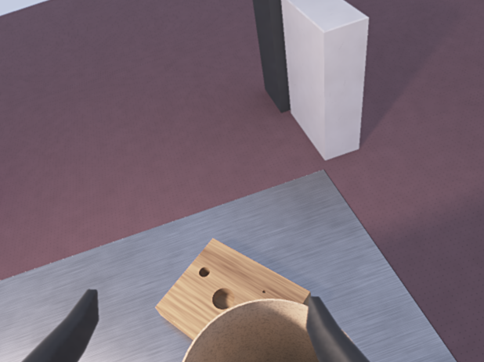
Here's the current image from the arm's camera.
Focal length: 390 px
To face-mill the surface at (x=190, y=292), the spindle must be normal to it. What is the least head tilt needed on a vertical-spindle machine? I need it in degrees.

0°

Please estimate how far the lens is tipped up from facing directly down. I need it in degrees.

43°

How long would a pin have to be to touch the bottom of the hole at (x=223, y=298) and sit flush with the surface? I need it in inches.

0.6 inches

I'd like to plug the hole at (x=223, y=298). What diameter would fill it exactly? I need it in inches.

1.2 inches

